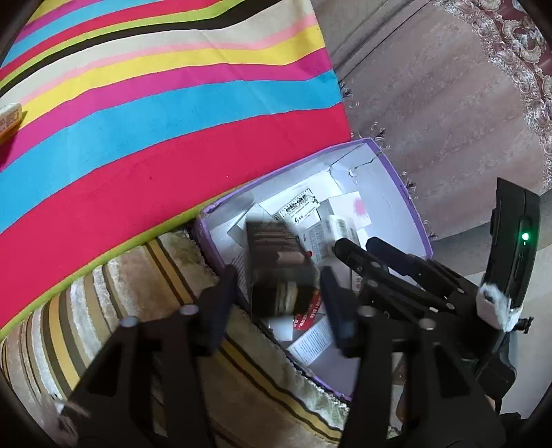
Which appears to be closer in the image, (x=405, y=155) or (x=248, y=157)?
(x=248, y=157)

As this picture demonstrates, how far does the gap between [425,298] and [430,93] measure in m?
0.855

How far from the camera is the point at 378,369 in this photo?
0.156ft

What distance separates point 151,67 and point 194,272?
0.806ft

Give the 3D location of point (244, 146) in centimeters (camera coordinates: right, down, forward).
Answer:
(-3.0, -7.4, 20.2)

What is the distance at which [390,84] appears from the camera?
64.0 centimetres

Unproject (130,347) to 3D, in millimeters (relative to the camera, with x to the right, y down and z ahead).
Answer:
(-52, 45, 53)

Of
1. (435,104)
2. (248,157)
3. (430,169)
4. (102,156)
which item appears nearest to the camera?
(102,156)

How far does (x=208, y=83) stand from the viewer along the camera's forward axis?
20.7cm

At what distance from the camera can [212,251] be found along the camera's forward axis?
14.7cm

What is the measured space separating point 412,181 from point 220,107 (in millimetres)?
878

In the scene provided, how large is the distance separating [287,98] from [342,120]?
0.334ft

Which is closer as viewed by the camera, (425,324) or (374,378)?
(374,378)

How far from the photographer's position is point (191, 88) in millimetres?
193

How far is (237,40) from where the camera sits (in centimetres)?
27.2

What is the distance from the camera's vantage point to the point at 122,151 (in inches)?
5.45

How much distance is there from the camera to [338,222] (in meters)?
0.200
